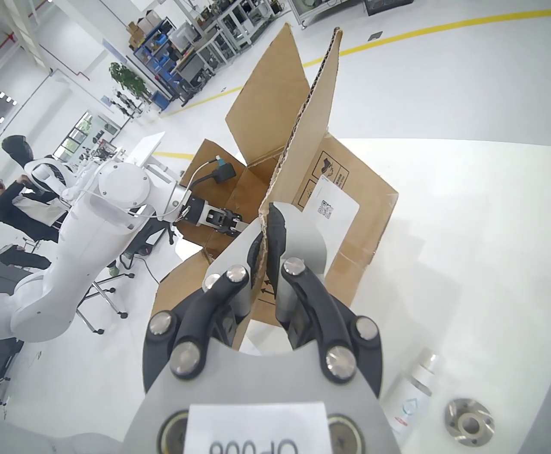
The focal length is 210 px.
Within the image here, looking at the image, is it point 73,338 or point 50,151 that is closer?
point 73,338

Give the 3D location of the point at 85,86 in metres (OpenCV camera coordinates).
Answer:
(-5.354, -3.753, 5.582)

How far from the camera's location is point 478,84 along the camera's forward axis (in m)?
1.07

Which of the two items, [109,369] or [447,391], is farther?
[109,369]

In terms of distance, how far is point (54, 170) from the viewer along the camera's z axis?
1.56m

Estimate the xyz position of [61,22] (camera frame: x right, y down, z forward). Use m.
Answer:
(-5.523, -5.122, 4.654)

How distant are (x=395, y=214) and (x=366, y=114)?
1.35 meters

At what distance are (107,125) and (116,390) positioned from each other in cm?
727.3

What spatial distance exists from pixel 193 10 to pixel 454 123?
5.75 metres

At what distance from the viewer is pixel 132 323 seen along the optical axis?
5.837 feet

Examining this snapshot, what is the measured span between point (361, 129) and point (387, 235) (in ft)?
4.16

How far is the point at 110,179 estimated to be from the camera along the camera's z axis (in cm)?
31.5

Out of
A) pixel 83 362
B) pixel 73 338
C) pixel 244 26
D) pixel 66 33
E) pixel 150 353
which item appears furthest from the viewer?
pixel 66 33

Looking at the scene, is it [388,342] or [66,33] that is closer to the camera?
[388,342]

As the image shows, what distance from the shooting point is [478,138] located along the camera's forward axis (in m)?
0.95

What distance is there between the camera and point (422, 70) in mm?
1350

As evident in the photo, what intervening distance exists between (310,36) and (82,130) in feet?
22.11

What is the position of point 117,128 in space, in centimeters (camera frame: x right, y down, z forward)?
(-479.6, -273.3, 626.8)

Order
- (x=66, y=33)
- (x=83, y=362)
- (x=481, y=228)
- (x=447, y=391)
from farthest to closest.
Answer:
(x=66, y=33) → (x=83, y=362) → (x=481, y=228) → (x=447, y=391)

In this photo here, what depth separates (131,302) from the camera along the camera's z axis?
6.436 ft

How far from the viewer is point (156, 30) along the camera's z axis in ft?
14.92

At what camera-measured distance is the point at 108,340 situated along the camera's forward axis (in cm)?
186.0

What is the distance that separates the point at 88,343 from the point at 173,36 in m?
5.64
